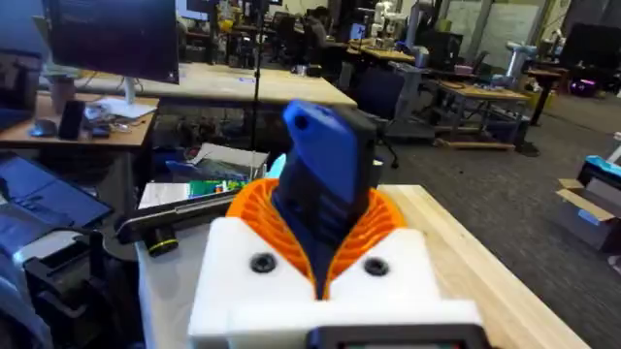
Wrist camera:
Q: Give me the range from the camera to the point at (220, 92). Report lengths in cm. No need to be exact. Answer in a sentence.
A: Seen from the camera, the point at (220, 92) lies at a depth of 207cm.
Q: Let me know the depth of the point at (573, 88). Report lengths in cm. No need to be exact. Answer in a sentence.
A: Relative to the camera, the point at (573, 88) sits at a depth of 626cm.
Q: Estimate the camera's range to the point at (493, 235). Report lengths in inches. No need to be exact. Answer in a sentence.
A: The depth of the point at (493, 235) is 105in.
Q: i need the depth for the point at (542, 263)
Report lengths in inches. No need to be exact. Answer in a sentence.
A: The camera sees the point at (542, 263) at a depth of 94in.
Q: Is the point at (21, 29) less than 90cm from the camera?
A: no
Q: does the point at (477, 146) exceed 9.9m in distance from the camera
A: no
